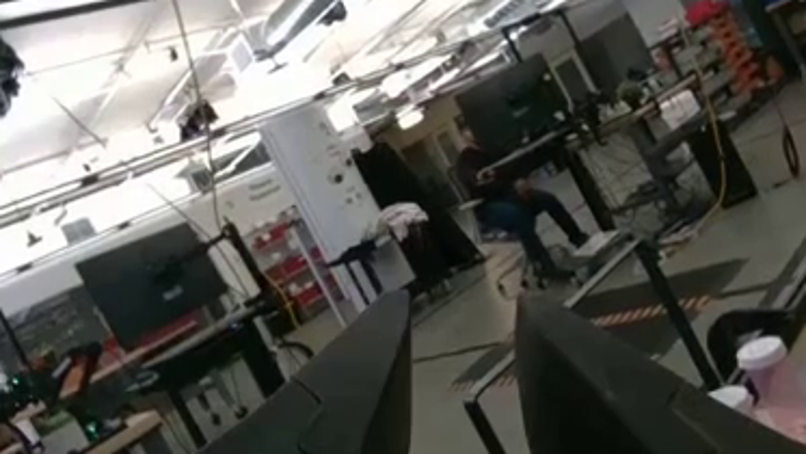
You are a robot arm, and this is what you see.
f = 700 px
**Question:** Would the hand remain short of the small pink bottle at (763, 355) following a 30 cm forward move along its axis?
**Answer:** Nope.

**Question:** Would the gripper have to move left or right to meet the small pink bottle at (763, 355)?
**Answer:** Right!

